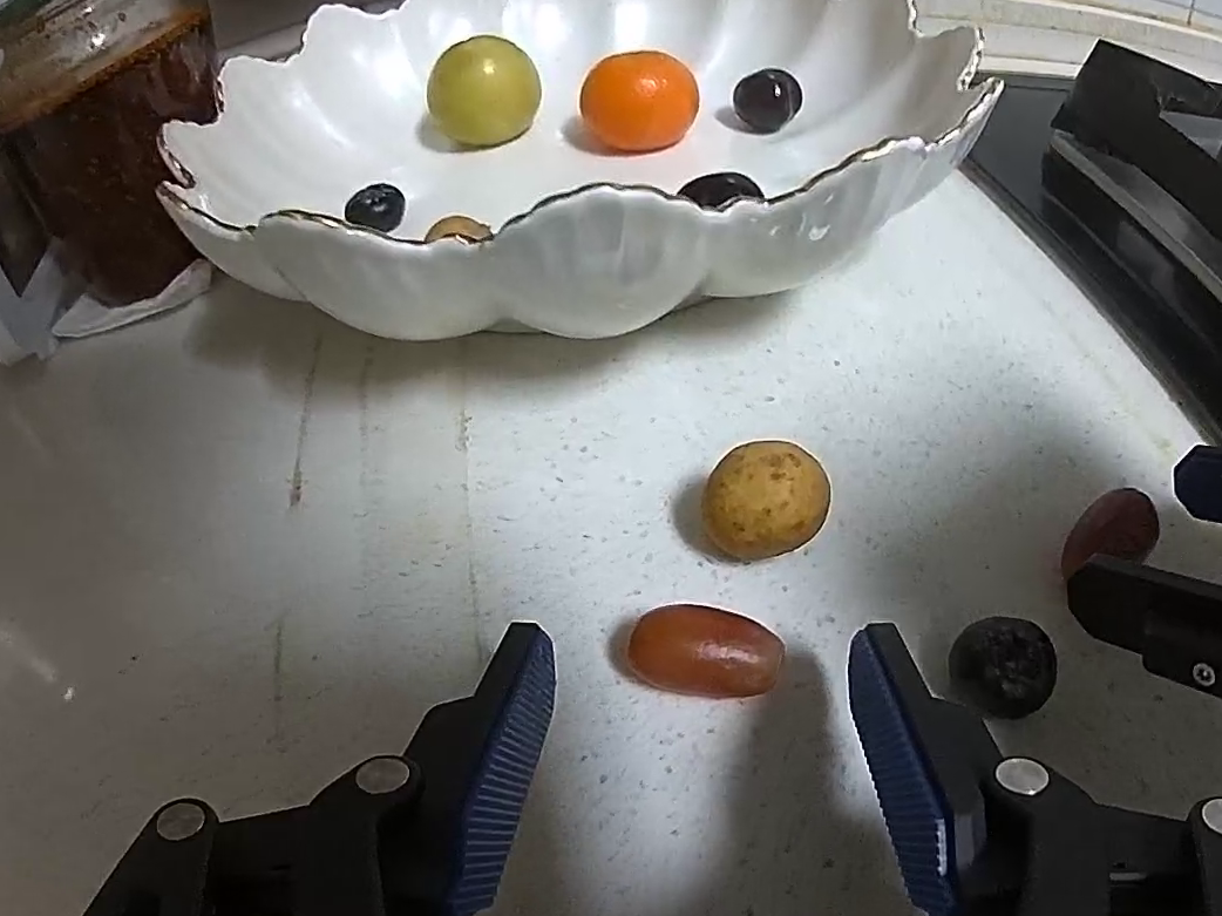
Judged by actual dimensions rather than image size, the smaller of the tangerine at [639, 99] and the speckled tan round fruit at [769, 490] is the speckled tan round fruit.
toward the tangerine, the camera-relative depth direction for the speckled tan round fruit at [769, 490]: farther
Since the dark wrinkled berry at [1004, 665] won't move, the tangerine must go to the right in the image to meet it.
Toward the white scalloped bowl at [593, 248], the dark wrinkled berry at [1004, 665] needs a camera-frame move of 79mm left, 80mm up and 6mm forward.
